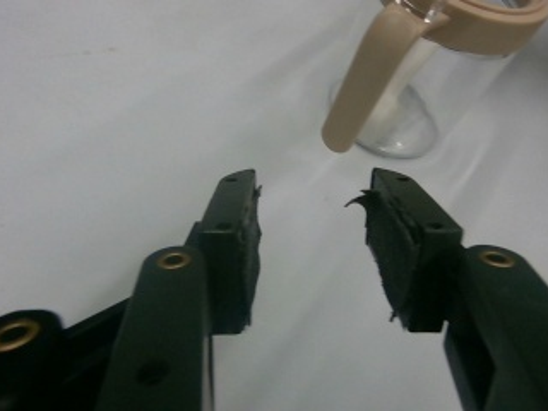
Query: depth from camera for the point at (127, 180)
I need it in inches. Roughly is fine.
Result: Somewhere near 7 inches.
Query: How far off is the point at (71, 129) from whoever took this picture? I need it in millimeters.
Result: I'd estimate 193 millimeters.
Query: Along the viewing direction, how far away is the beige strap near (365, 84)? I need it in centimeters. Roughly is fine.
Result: 14 centimeters from the camera.
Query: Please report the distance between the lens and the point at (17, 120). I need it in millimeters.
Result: Depth: 189 millimeters.
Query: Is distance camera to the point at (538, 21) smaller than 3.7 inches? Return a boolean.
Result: False
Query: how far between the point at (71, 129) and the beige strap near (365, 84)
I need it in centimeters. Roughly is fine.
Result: Close to 15 centimeters.
